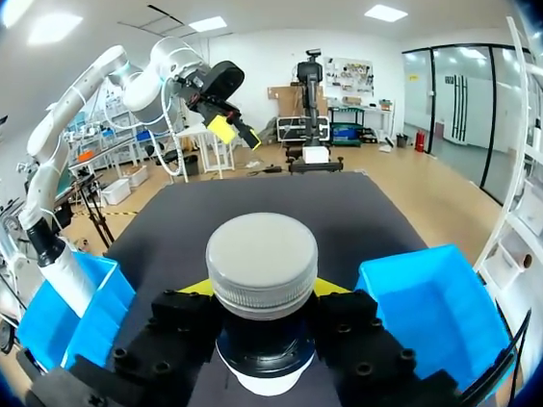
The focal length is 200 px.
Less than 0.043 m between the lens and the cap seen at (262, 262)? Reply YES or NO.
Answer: NO
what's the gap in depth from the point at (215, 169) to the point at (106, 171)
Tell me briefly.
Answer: Around 0.57 m, I think.
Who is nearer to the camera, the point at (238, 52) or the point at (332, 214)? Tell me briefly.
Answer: The point at (332, 214) is nearer.
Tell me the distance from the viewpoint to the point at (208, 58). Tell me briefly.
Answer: 3.21 m or so.
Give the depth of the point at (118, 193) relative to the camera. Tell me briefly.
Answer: Around 2.13 m.
